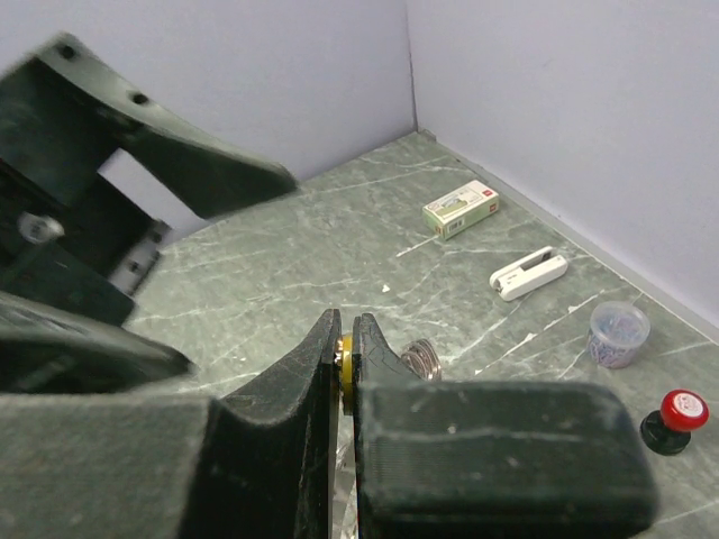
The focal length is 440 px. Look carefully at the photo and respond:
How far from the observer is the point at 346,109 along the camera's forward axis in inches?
33.06

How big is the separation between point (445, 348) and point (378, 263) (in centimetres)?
18.1

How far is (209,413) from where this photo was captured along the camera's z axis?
33 millimetres

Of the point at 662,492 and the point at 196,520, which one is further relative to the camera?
the point at 662,492

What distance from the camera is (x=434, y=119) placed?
2.882ft

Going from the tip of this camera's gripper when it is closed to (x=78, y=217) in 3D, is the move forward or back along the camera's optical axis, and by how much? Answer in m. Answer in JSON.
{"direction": "forward", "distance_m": 0.048}

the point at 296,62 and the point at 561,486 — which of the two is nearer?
the point at 561,486

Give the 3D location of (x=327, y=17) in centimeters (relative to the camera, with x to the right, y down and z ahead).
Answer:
(-6.6, -41.0, 72.1)

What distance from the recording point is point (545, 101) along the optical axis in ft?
2.020

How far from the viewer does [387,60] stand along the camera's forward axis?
2.697 ft

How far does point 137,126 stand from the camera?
0.193 meters

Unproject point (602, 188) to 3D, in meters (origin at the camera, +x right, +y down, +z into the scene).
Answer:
(0.321, -0.107, 0.601)

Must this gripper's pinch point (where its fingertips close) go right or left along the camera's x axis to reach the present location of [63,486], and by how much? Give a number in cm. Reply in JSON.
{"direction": "left", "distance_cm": 1.8}

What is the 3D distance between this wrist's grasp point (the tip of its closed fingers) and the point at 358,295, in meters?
0.496

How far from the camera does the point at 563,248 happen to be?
646mm

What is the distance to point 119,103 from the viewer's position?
0.190 m

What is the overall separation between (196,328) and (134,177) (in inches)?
10.71

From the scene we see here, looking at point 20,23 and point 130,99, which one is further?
point 20,23

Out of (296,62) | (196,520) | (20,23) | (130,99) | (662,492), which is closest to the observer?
(196,520)

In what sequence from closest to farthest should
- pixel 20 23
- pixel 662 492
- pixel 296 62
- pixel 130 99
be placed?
pixel 130 99 < pixel 662 492 < pixel 20 23 < pixel 296 62

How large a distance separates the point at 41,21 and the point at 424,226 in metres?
0.582

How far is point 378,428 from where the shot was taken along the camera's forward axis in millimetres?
33

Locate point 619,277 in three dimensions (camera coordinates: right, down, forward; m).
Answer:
(0.343, 0.016, 0.597)

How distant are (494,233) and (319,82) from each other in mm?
405

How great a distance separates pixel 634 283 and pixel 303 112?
60.0cm

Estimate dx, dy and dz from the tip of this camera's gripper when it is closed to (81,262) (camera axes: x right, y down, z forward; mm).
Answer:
(-125, -19, 47)

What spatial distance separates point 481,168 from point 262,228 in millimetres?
410
